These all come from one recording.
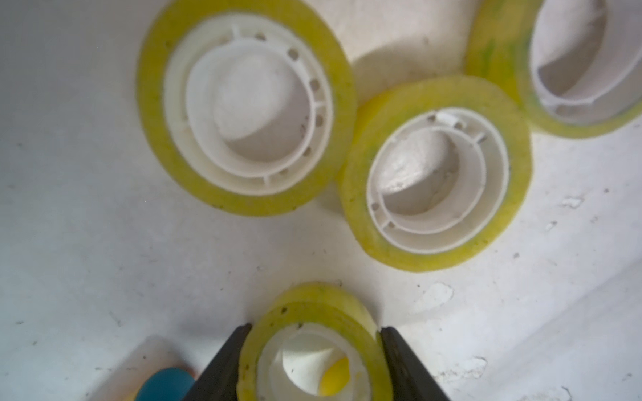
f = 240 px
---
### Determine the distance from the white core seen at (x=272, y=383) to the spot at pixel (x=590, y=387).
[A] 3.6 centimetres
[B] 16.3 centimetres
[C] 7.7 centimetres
B

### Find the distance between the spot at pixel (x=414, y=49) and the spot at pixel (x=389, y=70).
0.8 centimetres

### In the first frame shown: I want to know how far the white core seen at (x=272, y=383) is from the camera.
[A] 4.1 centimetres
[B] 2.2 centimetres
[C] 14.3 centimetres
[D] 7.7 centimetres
D

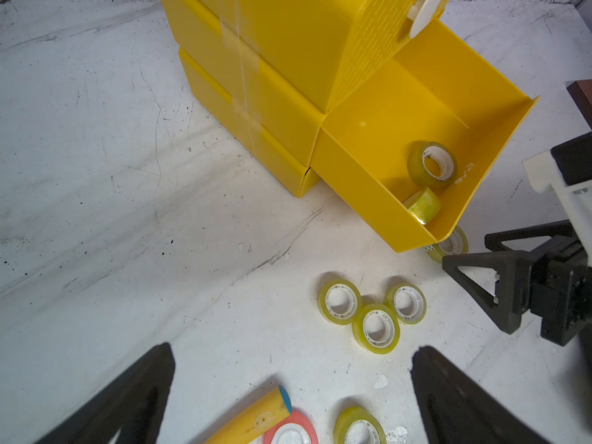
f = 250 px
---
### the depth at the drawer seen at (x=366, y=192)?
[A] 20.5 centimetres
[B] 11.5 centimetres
A

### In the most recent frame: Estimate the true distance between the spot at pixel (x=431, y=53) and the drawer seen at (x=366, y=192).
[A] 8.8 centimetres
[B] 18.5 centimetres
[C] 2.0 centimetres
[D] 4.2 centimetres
B

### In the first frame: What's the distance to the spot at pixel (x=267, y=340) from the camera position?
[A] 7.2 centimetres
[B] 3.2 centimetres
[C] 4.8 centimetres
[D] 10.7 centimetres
A

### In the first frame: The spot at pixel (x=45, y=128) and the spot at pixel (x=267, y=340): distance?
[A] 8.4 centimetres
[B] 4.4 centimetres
A

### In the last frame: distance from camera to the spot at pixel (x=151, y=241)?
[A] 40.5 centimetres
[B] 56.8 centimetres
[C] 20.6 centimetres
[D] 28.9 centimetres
D

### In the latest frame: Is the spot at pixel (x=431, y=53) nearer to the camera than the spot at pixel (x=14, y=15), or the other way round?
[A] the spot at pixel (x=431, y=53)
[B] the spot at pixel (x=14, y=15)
A

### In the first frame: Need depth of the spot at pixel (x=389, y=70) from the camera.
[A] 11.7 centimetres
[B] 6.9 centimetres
B

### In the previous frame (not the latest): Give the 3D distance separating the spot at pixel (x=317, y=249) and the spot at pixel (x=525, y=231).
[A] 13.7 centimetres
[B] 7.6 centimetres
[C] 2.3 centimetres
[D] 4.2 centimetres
B

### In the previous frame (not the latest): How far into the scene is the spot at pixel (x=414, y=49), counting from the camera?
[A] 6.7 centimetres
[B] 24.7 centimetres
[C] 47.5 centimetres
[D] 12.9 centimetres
A

